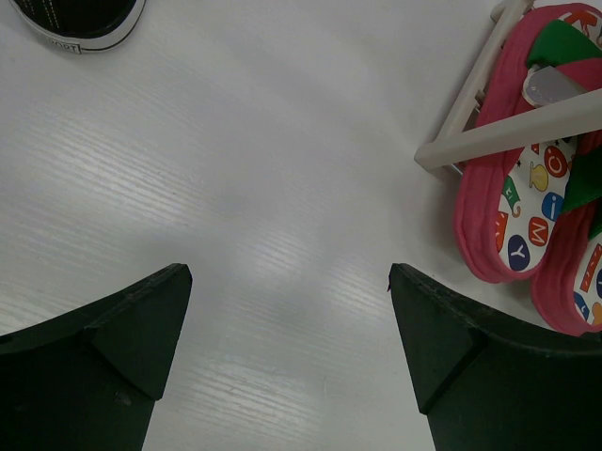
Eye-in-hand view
the black-white sneaker along-axis offset from the fingertips: 12.6 cm
the black-white sneaker offset left or right of the jaws: left: 11.4 cm
side offset from the gripper to the flip-flop at (504, 187): right: 15.1 cm
axial distance tip to the flip-flop at (504, 187): 10.8 cm
